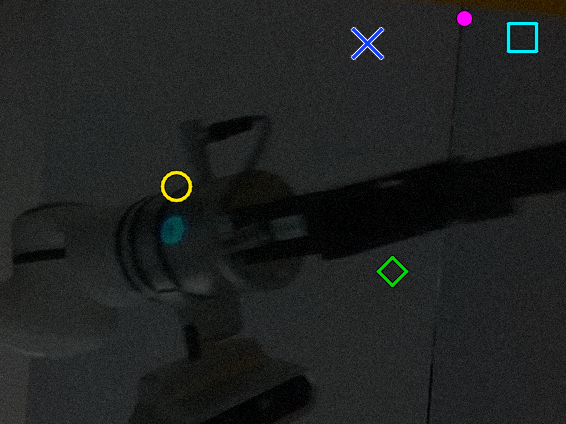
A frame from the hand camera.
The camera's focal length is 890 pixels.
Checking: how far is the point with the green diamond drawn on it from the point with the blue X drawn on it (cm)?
23.8
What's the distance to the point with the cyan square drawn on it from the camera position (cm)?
80.9
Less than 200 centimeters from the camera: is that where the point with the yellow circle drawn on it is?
yes
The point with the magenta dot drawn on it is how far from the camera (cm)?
92.6
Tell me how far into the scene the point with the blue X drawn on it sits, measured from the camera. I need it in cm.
91.1
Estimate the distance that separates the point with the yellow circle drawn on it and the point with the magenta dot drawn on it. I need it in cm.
34.7
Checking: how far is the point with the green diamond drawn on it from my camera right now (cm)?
92.9
